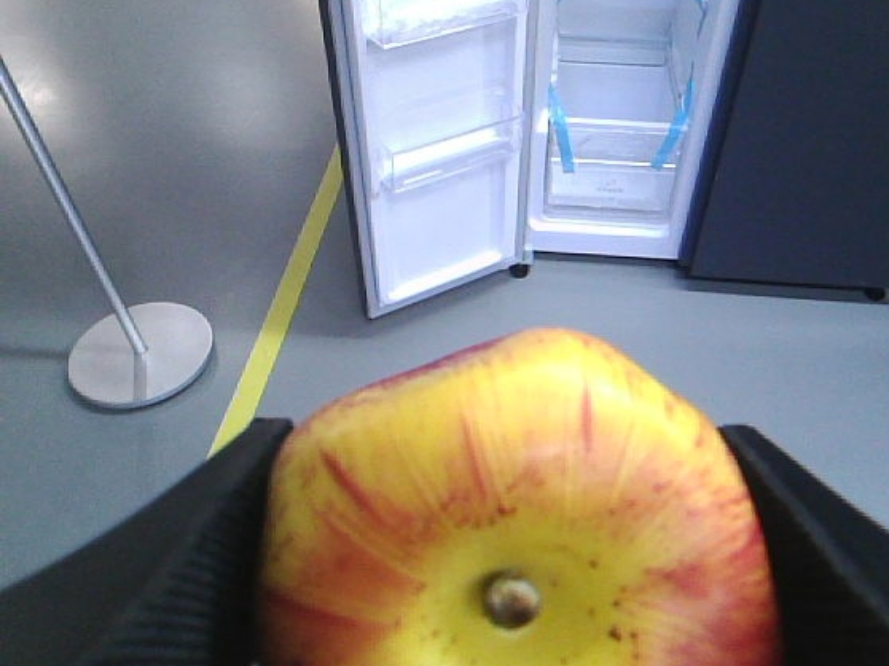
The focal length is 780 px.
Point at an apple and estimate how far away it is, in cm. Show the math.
Location: (512, 515)
Endpoints: (268, 509), (752, 509)
Span in the image = 752 - 268 = 484 px
Real span ~ 6.1 cm
Depth = focal length * real span / span in the image = 780 * 6.1 / 484 = 9.8 cm
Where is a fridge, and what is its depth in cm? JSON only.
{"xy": [526, 72], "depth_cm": 142.3}
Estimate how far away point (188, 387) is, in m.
1.55
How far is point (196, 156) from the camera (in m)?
2.14
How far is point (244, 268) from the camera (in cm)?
181.1
